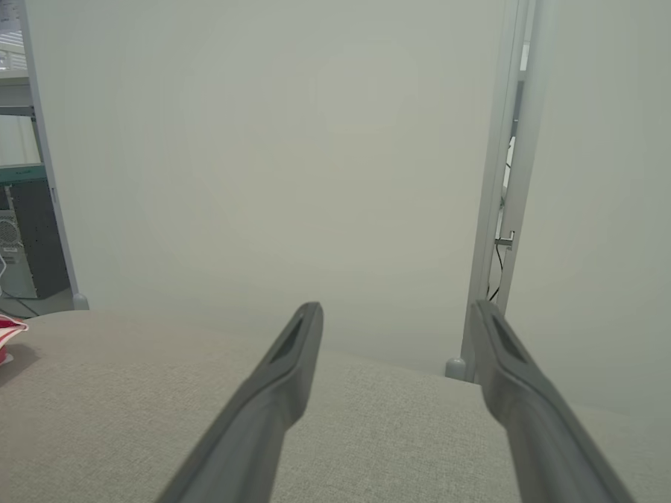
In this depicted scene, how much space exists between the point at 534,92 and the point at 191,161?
0.63 m

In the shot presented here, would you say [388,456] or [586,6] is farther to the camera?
[586,6]

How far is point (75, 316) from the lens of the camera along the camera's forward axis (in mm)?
609

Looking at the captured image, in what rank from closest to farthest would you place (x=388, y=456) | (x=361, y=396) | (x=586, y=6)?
(x=388, y=456) < (x=361, y=396) < (x=586, y=6)

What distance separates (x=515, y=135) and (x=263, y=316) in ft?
1.97

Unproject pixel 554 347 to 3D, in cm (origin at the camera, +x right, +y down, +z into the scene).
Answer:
(38.9, 17.1, 59.7)

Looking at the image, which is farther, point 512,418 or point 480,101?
point 480,101

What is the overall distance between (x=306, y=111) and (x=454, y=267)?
37.9cm

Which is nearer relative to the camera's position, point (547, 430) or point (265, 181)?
point (547, 430)

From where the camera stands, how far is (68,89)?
84.5cm

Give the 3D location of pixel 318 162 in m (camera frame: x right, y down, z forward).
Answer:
(-0.028, -0.160, 0.689)

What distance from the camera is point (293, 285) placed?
30.13 inches

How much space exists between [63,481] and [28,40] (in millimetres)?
920

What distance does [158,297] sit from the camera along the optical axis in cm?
90.2

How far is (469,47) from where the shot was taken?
1.829 feet

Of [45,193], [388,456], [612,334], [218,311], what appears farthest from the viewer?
[45,193]

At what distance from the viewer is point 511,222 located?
0.59 m

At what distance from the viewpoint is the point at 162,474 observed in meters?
0.27

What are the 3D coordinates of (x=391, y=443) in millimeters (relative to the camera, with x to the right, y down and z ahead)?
(46, 162, 295)

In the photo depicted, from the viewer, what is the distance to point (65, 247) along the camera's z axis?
37.95 inches

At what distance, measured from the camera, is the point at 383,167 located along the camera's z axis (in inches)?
25.46

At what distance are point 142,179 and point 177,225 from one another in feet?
0.38

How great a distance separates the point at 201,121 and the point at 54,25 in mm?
368
